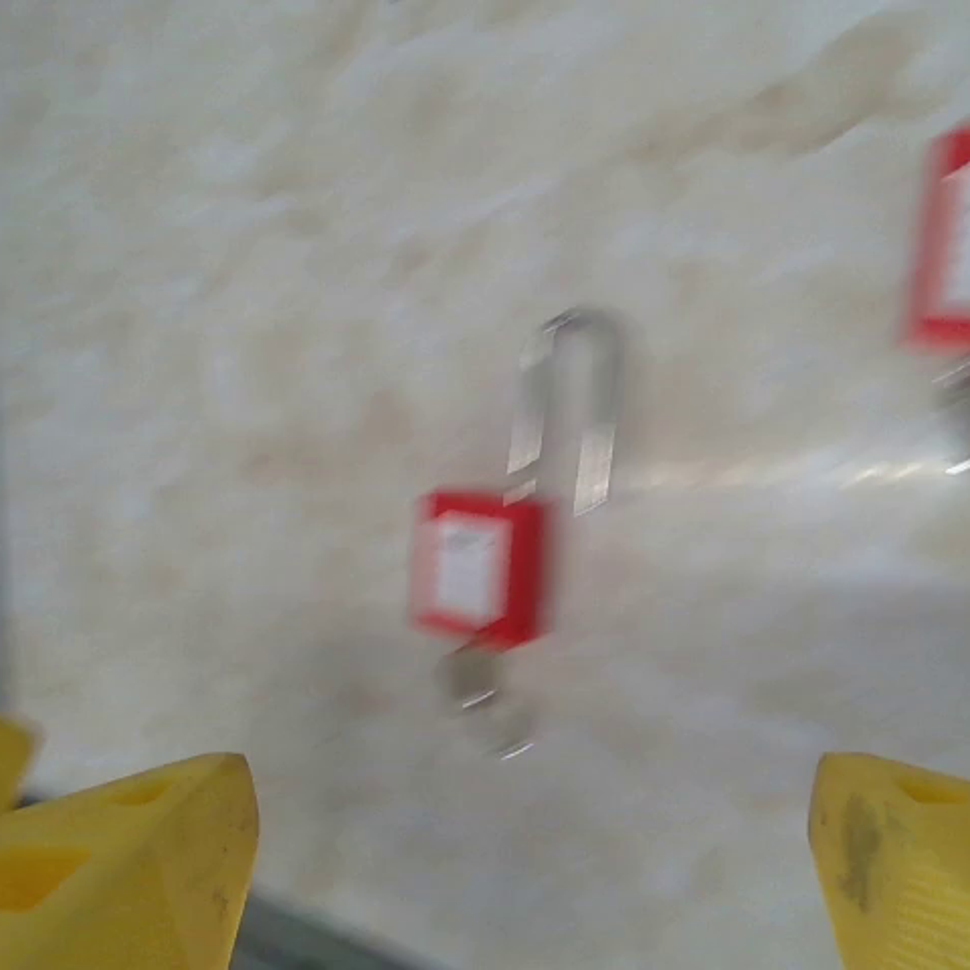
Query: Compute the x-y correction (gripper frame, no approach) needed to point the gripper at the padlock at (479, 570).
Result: The gripper should go 1.5 centimetres to the left and 5.6 centimetres down.
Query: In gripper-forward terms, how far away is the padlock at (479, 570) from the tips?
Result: 14.2 centimetres or so.
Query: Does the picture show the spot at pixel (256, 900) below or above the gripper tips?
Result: In the picture, the spot at pixel (256, 900) is below the gripper tips.
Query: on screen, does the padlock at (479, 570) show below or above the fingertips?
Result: The padlock at (479, 570) appears above the fingertips in the camera image.
